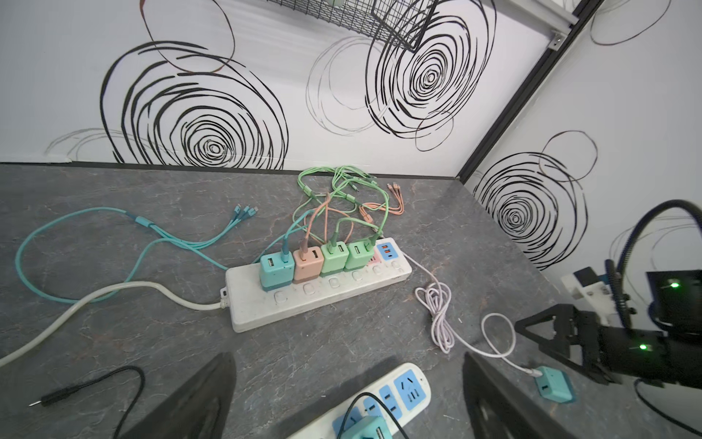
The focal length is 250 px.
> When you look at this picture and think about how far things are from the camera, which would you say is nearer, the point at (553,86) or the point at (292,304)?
point at (292,304)
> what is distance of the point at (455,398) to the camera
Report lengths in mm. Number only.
353
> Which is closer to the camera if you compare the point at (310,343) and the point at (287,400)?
point at (287,400)
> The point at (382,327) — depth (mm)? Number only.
390
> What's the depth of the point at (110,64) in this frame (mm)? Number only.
378
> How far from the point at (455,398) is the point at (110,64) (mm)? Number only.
701
